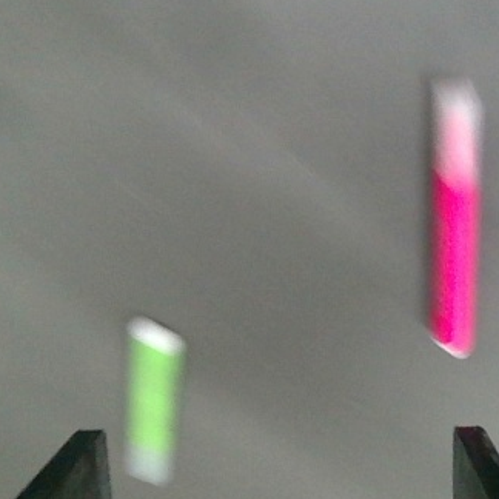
width of the pink marker	0.8 inches
viewer distance to the pink marker	9.4 inches
